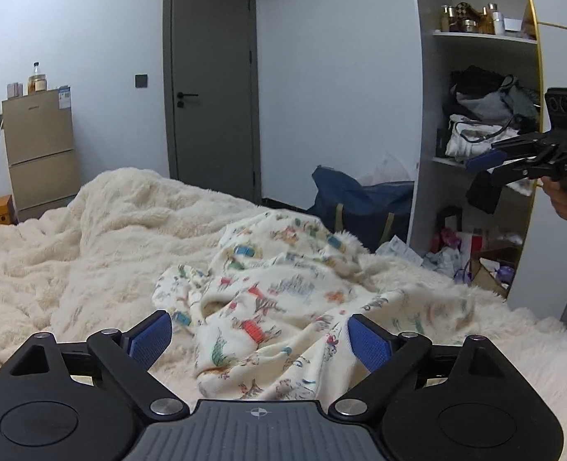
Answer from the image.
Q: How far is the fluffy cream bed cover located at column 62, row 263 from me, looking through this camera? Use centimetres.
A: 59
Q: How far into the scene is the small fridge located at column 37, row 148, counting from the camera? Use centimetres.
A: 120
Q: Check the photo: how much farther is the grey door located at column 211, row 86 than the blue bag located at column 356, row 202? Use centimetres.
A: 81
